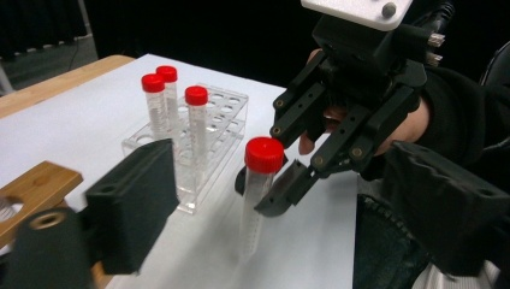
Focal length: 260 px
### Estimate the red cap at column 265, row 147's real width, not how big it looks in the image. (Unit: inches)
0.8 in

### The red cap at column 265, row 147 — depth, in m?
0.143 m

